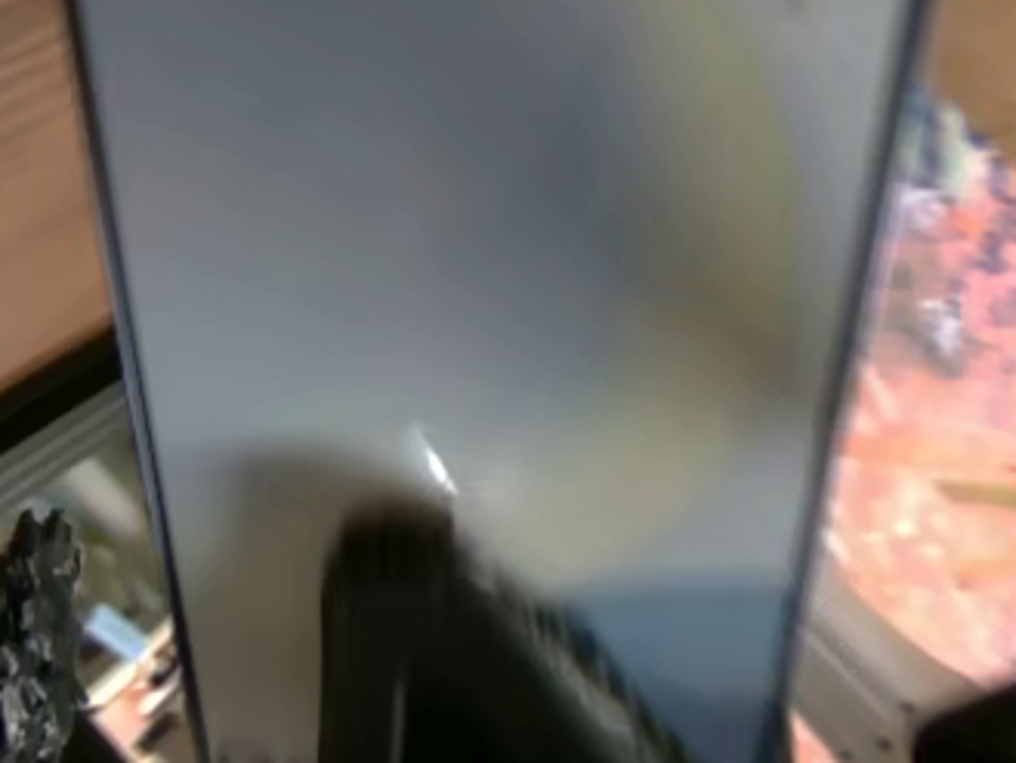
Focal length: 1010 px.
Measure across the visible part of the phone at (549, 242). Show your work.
Real span ≈ 7.0 cm
Endpoints: (106, 242), (869, 242)
Span in the image = 869 - 106 = 763 px
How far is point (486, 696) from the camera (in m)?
0.11
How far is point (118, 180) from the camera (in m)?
0.09
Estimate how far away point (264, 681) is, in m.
0.12
